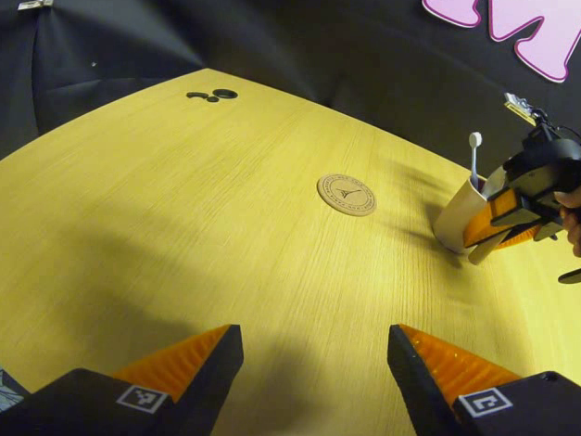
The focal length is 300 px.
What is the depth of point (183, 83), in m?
0.550
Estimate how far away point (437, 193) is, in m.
0.523
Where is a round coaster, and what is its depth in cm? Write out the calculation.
Location: (343, 190)
Edges: (318, 180), (375, 208)
Size in pixels = √((375 - 318)² + (208 - 180)²) = 64 px
Actual size ≈ 9.3 cm
Distance = focal length × actual size / size in pixels = 300 × 9.3 / 64 = 43.6 cm
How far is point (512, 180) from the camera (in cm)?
25.5
